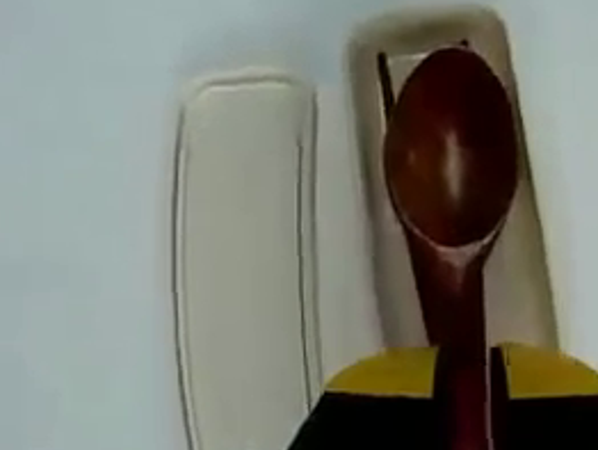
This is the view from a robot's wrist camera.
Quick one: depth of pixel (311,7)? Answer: 17.0 centimetres
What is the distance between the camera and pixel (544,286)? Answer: 13.6 centimetres
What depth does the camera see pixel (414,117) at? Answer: 13.0 centimetres
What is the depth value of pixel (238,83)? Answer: 17.5 centimetres
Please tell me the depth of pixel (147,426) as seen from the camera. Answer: 18.0 centimetres
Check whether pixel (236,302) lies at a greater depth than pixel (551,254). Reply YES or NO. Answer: YES
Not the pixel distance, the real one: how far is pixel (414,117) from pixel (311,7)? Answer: 7.1 centimetres
